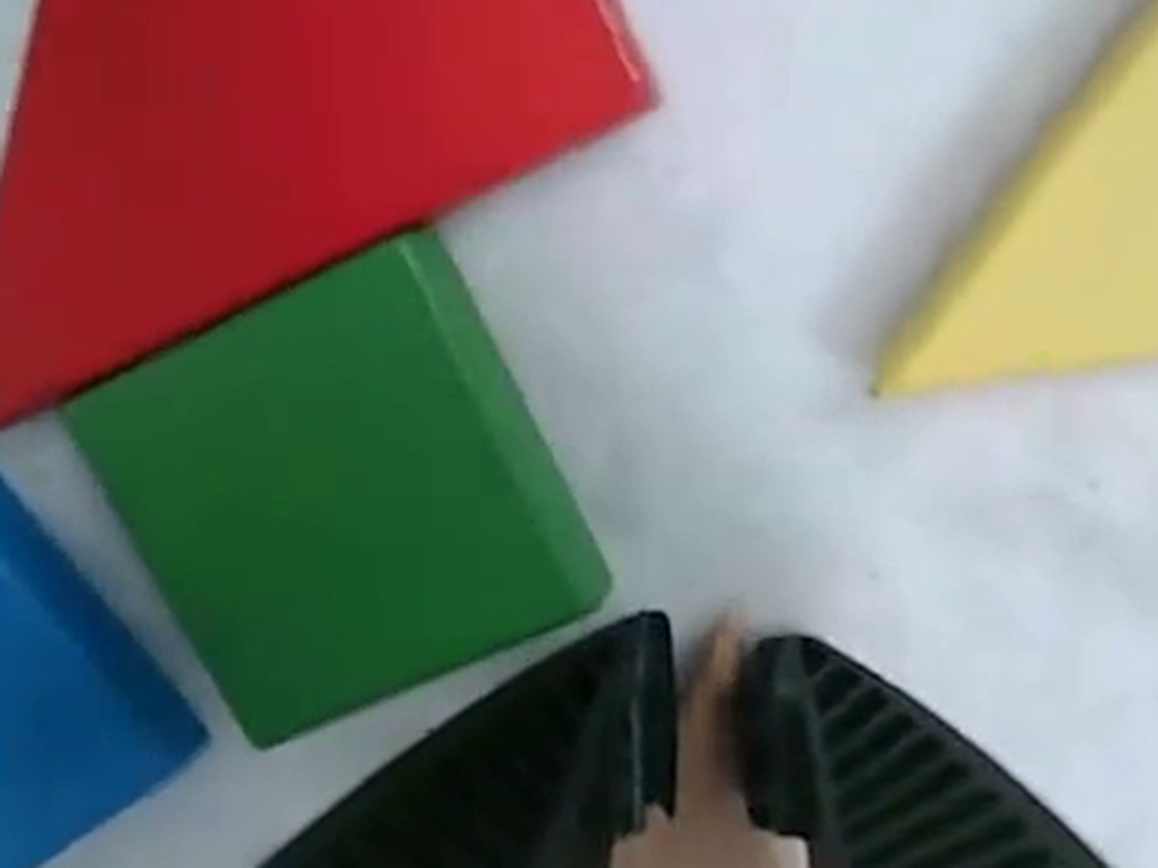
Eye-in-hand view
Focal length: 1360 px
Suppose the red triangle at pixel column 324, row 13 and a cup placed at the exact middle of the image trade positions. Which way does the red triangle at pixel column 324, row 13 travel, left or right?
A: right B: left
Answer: A: right
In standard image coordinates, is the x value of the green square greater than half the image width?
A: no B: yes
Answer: A: no
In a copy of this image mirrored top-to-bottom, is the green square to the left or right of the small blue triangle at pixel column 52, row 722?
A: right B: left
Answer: A: right
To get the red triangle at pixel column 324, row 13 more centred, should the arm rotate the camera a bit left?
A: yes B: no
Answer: A: yes
